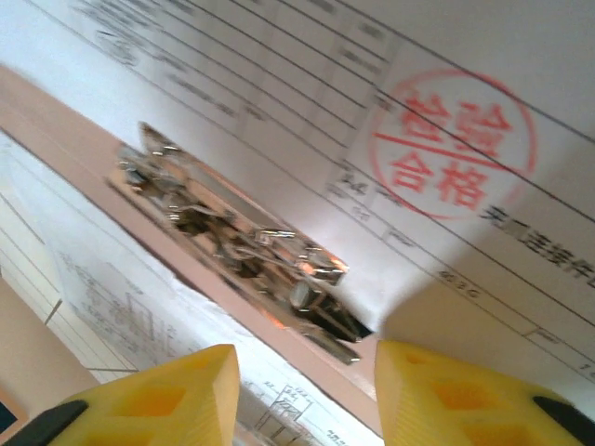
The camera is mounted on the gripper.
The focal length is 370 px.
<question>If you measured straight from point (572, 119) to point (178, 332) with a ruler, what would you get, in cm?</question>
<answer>approximately 19.9cm</answer>
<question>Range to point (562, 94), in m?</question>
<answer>approximately 0.046m</answer>
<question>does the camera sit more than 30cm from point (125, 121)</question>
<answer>no</answer>
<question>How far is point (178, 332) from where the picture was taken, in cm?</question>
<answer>approximately 20.2cm</answer>
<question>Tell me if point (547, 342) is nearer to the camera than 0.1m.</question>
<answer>yes</answer>
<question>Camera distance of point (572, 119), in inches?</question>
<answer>approximately 1.8in</answer>
